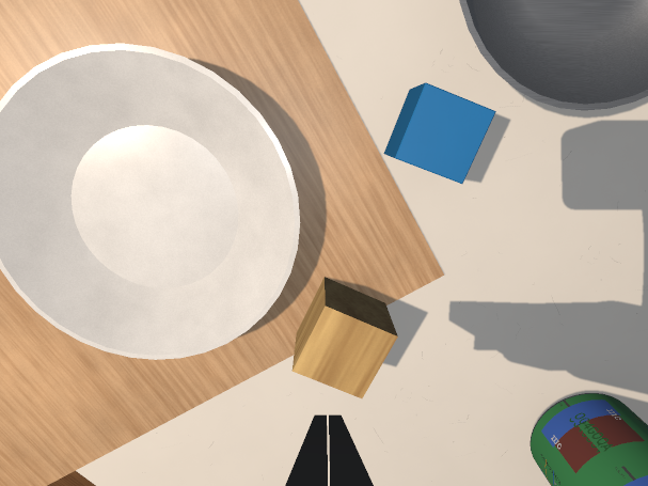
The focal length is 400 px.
Q: Depth estimate for the cube seen at column 343, row 339, please. Report lengths in cm. Return JSON.
A: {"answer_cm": 21.8}
Q: Quick one: depth of the spot at column 363, row 64 in cm? Return JSON.
A: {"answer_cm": 22.2}
Q: Say whether the spot at column 508, row 151 sits closer to the lens than the spot at column 173, row 452 does. Return JSON.
A: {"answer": true}
Q: Does the gap between the lens and the spot at column 35, row 342 exceed 56 cm? Return JSON.
A: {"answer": false}
Q: From the camera, how far is the plate seen at column 138, row 201 in cm? Return JSON.
A: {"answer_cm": 23.6}
Q: In this picture, how far from the camera is the can seen at column 599, row 452 in cm? Return JSON.
A: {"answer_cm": 23.6}
Q: Estimate depth: the spot at column 236, row 126. Report lengths in cm. Return JSON.
A: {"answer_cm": 21.3}
Q: Is the camera more than 18 cm away from the spot at column 404, row 266? Return JSON.
A: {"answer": true}
